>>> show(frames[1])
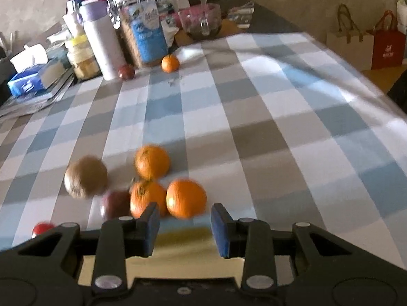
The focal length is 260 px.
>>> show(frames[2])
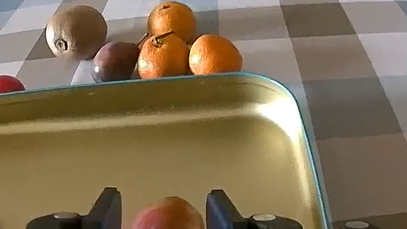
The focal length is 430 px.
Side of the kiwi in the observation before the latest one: left.
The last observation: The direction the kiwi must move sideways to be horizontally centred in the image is right.
